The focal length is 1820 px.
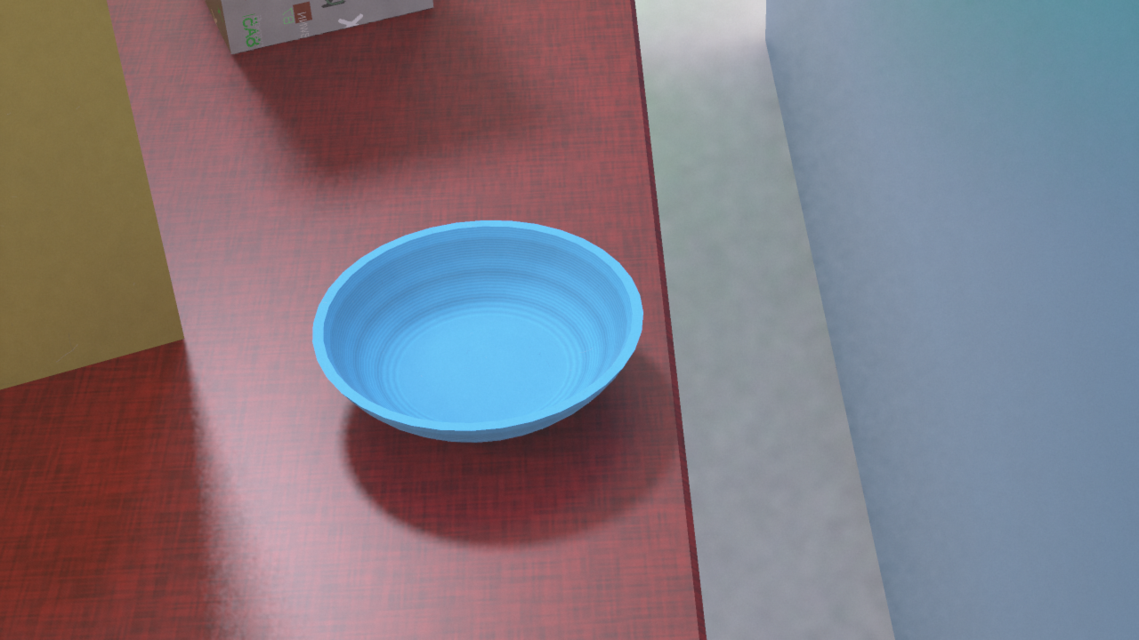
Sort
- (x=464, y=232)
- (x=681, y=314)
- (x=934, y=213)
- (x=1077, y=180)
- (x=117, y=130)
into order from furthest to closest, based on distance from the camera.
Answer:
(x=681, y=314)
(x=934, y=213)
(x=1077, y=180)
(x=464, y=232)
(x=117, y=130)

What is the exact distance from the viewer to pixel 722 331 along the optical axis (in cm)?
161.9

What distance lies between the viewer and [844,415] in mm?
1527

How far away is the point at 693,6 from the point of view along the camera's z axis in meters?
2.064

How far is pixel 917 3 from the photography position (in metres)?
1.130

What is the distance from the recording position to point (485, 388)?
51.3 cm

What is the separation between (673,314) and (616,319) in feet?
3.698

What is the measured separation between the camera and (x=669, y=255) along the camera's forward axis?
170.8 cm

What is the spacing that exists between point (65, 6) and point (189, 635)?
0.163m

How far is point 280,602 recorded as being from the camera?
46.0cm

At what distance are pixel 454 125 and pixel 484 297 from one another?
10.5 centimetres

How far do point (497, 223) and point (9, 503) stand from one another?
0.525ft

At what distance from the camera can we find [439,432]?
0.476m

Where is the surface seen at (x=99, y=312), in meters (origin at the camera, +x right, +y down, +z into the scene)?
(-0.136, -0.002, 0.526)

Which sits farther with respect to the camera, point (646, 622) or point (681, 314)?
point (681, 314)

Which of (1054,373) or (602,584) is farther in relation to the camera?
(1054,373)

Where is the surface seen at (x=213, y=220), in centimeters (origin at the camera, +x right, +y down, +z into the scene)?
(-11.5, -3.2, 58.9)
